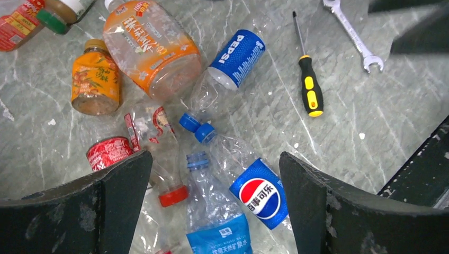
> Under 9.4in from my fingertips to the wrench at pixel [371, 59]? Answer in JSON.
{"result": false}
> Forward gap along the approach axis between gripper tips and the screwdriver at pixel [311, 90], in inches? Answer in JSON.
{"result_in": 7.4}
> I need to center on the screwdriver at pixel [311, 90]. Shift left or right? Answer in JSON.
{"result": "right"}
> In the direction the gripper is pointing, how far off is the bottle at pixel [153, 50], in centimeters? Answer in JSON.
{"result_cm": 20.9}
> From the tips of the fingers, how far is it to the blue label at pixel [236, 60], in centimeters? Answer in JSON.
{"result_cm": 21.6}
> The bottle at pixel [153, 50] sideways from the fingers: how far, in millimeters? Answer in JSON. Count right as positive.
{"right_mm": -96}
